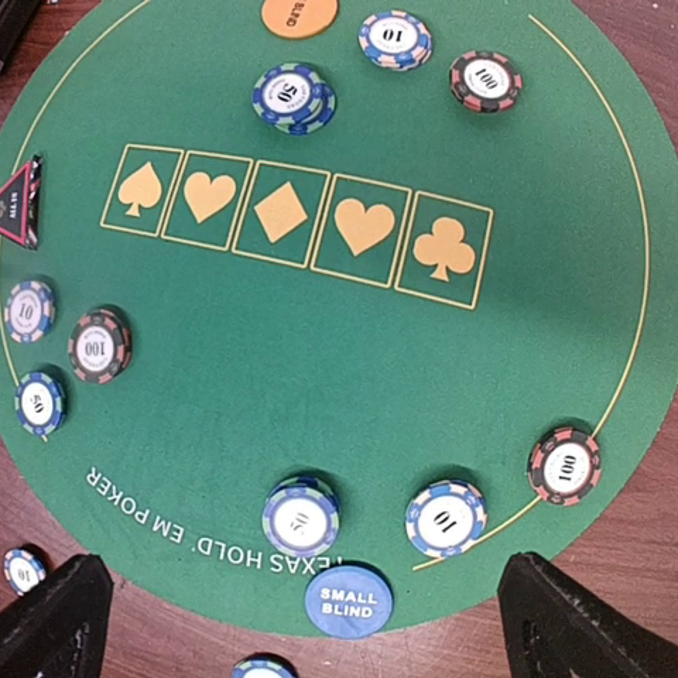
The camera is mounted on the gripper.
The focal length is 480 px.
What's the distance from my viewpoint to the red triangular marker at (10, 215)? Estimated at 27.9 cm.
Give the two-axis move, ignoring depth, that centers the gripper on the red triangular marker at (10, 215). 19.8 cm left and 5.0 cm up, roughly.
